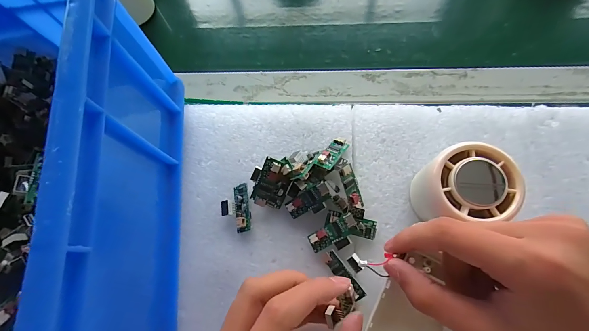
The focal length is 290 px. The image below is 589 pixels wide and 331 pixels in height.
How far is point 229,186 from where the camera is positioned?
0.245 metres

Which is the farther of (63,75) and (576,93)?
(576,93)

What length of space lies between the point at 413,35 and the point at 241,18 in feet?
2.998

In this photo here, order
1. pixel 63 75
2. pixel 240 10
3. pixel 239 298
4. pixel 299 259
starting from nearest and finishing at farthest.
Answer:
pixel 63 75 → pixel 239 298 → pixel 299 259 → pixel 240 10

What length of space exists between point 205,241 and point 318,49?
0.775ft

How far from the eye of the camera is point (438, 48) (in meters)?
0.315

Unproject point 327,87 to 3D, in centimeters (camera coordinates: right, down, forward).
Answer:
(3.5, -8.2, 30.3)

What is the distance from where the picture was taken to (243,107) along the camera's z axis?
0.876 ft

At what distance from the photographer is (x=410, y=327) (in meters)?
0.197

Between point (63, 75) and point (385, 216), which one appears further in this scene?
point (385, 216)

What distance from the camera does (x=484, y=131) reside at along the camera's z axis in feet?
0.803

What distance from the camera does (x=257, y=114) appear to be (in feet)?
0.861

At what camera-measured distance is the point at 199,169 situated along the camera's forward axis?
250 mm

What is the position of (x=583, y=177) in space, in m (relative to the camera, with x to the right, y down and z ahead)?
(0.229, 0.009, 0.228)

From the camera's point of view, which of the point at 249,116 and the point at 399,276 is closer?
the point at 399,276

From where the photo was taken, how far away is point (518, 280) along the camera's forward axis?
0.439 ft

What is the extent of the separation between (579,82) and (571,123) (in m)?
0.084

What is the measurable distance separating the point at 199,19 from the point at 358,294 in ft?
3.571

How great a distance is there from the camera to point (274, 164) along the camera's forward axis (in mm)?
219

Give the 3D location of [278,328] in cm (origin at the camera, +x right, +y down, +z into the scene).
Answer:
(-0.8, 8.4, 14.7)

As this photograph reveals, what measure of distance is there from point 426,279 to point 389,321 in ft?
0.169

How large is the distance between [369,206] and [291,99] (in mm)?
139

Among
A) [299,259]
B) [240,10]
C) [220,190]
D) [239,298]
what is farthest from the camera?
[240,10]
